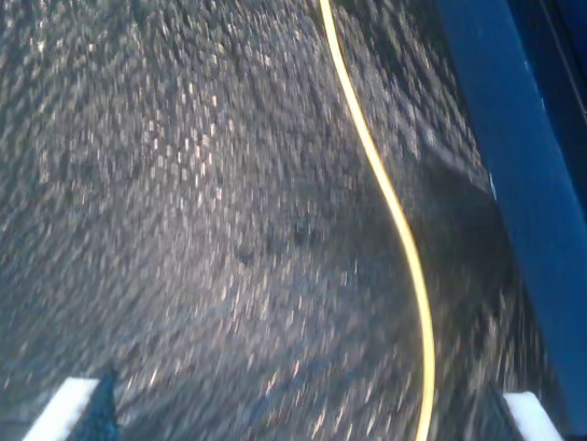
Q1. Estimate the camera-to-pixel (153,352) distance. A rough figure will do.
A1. The distance from the camera to pixel (153,352) is 0.39 m.

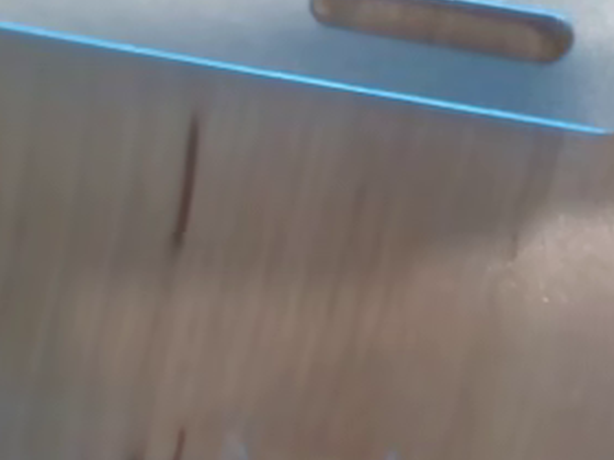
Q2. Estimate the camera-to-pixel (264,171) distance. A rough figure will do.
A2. The distance from the camera to pixel (264,171) is 0.17 m.

